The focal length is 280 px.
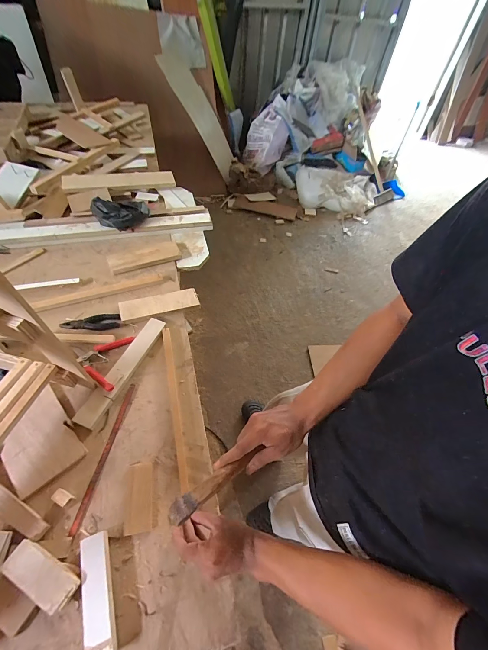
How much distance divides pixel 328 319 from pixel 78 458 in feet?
5.02

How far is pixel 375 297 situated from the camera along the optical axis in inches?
75.24

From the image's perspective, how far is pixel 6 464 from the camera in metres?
0.53

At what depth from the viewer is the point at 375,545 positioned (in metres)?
0.37

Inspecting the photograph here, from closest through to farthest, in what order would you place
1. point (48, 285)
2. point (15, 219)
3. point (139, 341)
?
point (139, 341)
point (48, 285)
point (15, 219)

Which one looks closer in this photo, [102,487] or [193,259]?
[102,487]

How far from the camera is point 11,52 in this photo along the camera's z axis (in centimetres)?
153.3

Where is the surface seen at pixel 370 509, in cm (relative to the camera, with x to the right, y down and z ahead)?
(17.0, 24.8, 37.4)

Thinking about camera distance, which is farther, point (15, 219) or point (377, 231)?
point (377, 231)

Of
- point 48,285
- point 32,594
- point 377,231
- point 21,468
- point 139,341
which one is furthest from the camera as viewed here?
point 377,231

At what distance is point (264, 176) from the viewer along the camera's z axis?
2.62m

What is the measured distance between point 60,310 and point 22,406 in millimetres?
322

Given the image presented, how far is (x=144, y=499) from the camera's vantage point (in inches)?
20.42

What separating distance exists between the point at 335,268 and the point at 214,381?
4.141 ft

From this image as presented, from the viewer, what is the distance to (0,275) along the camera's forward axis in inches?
14.40

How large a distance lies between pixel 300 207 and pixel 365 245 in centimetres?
67.6

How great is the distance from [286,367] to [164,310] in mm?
943

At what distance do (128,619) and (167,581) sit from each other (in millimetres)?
67

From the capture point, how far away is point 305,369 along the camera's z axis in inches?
60.88

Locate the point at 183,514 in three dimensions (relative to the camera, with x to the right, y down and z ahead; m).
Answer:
(-0.083, 0.258, 0.378)

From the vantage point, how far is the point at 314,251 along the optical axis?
2.20m

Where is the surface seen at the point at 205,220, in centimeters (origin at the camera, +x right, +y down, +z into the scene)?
(-14.1, -38.1, 101.4)

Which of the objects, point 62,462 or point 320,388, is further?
point 62,462
